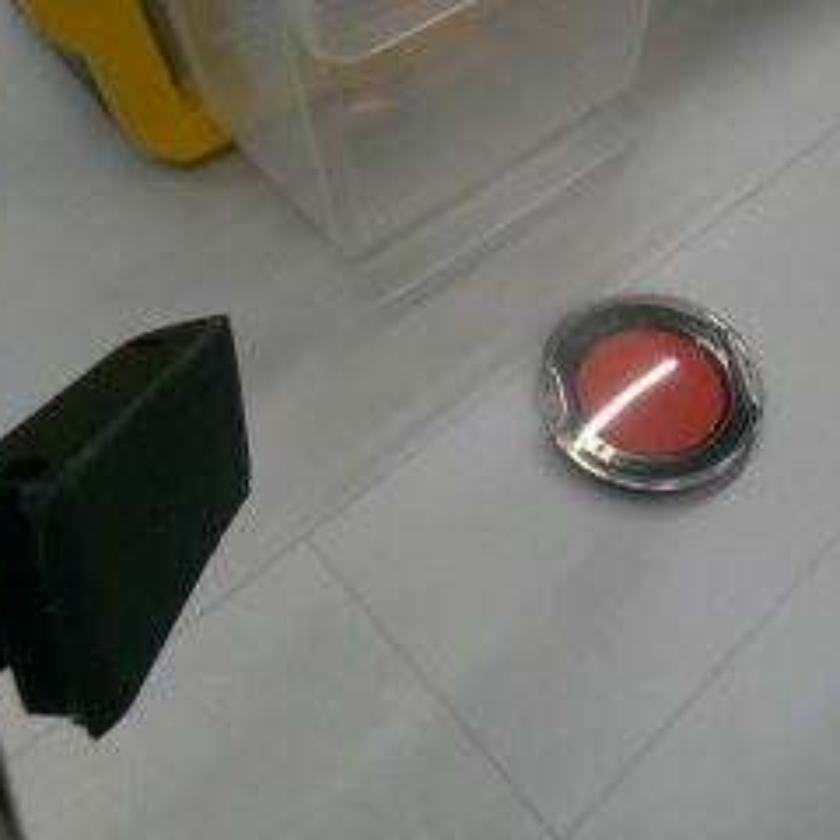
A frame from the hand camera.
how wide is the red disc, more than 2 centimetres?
yes
